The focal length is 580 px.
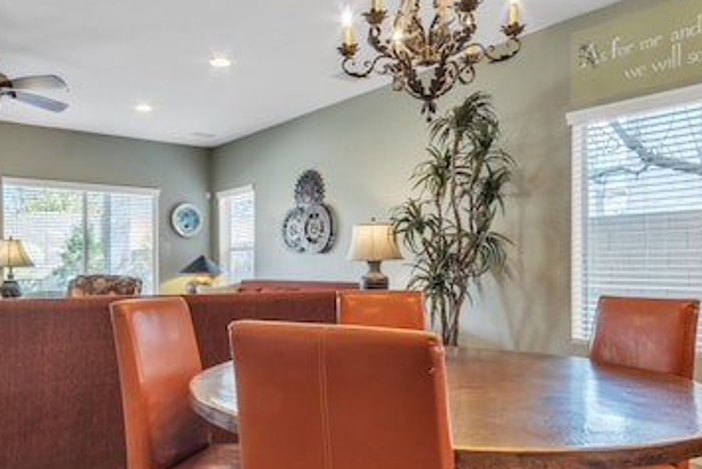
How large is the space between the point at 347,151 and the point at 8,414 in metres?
3.76

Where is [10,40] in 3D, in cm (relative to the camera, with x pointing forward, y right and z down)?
(388, -234, -133)

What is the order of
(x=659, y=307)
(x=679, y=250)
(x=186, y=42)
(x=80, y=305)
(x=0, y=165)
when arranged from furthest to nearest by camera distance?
(x=0, y=165), (x=186, y=42), (x=679, y=250), (x=80, y=305), (x=659, y=307)

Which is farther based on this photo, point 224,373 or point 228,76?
point 228,76

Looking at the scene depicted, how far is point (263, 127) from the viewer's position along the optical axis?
21.6 ft

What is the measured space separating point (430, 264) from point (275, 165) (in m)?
2.86

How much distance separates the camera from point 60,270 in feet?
20.8

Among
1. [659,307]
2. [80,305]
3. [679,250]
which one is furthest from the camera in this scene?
[679,250]

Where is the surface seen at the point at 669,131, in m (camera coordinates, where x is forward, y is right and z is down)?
(3.47, 1.78, -0.57)

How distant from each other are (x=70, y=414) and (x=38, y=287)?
4.19 meters

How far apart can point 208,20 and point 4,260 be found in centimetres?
326

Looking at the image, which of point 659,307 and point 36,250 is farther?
point 36,250

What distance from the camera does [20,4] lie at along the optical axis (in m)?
3.37

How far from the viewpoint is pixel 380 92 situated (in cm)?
518

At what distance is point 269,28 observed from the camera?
3899 millimetres

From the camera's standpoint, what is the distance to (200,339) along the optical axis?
2898mm

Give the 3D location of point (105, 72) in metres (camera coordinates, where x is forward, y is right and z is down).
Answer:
(4.60, -1.99, -1.30)

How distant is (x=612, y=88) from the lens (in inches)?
144

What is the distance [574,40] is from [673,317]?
233 centimetres

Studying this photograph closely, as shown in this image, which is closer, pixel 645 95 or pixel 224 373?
pixel 224 373

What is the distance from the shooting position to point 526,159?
4.05m

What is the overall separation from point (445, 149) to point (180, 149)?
160 inches

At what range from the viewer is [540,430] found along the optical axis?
3.78 feet
